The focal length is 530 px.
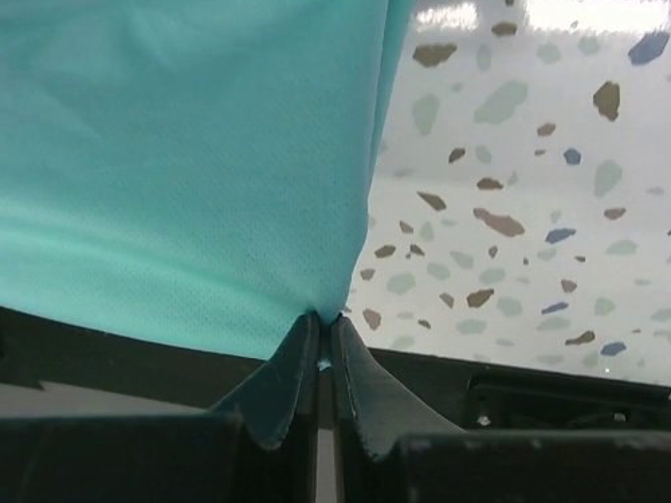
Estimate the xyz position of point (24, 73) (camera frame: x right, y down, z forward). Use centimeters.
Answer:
(-14.0, -8.0, 23.5)

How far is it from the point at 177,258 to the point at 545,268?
23.2cm

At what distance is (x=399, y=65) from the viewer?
24.8cm

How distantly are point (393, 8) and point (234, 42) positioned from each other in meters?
0.069

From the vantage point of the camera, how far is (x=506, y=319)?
344 mm

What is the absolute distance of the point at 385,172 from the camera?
288 millimetres

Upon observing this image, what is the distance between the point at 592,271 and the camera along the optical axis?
305mm

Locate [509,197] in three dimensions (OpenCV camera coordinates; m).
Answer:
(0.093, -0.029, 0.284)

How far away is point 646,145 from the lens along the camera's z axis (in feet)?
0.824

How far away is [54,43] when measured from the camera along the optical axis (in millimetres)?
237

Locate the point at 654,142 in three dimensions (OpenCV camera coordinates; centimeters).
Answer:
(15.1, -5.2, 25.0)

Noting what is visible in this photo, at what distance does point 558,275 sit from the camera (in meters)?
0.312

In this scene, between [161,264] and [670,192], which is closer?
[161,264]

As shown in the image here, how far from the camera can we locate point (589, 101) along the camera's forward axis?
9.56 inches

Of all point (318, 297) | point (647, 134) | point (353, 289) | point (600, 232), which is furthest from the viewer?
point (353, 289)

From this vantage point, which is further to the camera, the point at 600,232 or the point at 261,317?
the point at 600,232

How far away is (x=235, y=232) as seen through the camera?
0.148 metres

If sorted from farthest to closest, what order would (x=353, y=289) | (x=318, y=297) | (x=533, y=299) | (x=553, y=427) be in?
(x=353, y=289) → (x=533, y=299) → (x=318, y=297) → (x=553, y=427)

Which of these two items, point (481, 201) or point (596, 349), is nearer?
point (481, 201)

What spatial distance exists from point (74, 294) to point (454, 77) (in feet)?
0.613

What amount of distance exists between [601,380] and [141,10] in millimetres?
357

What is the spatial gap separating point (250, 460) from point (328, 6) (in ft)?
0.657

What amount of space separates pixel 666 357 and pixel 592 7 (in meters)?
0.234
